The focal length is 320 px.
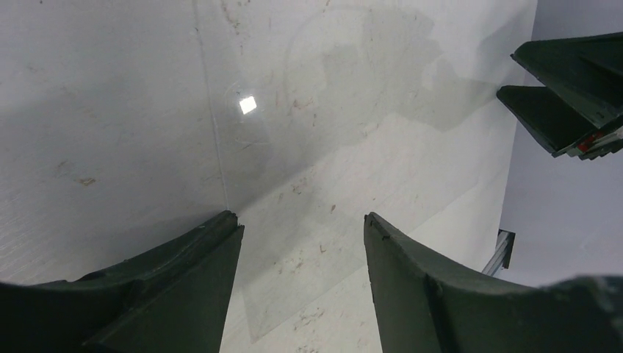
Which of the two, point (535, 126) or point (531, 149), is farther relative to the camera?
point (531, 149)

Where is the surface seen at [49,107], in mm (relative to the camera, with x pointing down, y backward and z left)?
(-22, -94, 78)

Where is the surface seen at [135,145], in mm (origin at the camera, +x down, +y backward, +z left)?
(-12, -113, 62)

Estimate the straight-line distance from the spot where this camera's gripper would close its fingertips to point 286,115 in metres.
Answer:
0.049

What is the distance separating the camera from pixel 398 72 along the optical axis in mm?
201

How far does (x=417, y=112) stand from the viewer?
0.232 metres

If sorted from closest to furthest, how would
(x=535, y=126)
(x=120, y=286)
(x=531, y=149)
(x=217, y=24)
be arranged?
(x=120, y=286)
(x=217, y=24)
(x=535, y=126)
(x=531, y=149)

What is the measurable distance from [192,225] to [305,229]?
72mm

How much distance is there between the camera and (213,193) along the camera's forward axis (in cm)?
14.1

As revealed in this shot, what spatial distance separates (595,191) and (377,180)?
394 mm

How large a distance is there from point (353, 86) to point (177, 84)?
97 mm

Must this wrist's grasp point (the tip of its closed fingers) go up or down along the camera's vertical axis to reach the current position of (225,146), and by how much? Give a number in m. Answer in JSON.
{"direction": "up", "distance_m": 0.031}

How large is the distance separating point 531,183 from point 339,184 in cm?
43.0

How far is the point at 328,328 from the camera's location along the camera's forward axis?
0.246m

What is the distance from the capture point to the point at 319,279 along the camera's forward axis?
8.53 inches

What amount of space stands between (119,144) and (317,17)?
0.101 metres

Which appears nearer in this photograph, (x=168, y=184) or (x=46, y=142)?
(x=46, y=142)

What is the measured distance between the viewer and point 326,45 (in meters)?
0.156

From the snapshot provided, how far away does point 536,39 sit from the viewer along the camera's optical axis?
1.277 feet

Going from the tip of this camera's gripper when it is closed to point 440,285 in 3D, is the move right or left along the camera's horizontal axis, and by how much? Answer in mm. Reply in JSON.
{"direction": "right", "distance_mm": 32}

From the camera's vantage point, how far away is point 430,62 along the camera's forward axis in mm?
222

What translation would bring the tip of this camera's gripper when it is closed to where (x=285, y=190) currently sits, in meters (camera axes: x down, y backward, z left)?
(-0.012, -0.020, 0.008)

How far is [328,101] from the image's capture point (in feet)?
0.555

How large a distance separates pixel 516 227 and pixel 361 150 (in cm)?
48.5

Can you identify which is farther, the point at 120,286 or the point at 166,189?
the point at 166,189

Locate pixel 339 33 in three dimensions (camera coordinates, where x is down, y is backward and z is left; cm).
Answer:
(-7.4, -15.9, -1.5)

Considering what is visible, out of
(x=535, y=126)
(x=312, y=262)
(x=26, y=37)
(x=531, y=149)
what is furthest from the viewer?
(x=531, y=149)
